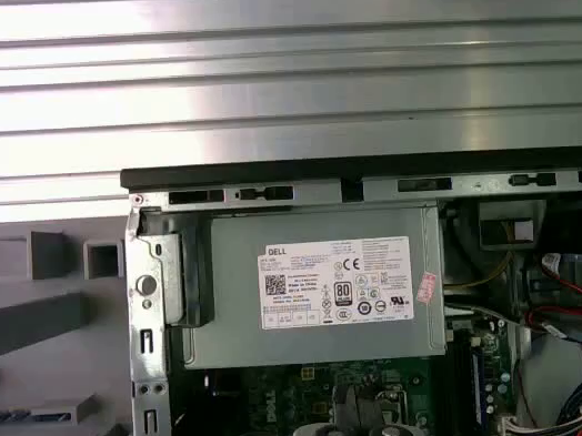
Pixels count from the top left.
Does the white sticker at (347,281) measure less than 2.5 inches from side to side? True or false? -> True.
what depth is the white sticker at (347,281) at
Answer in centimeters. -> About 22.4 centimeters.
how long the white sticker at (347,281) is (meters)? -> About 0.078 meters.
